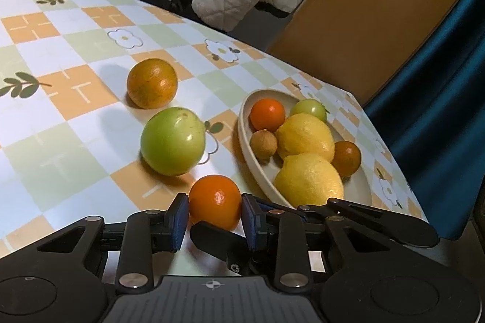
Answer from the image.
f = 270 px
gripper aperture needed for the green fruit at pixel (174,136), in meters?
0.047 metres
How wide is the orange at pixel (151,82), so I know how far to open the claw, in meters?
0.043 metres
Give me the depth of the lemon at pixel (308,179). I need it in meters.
0.206 metres
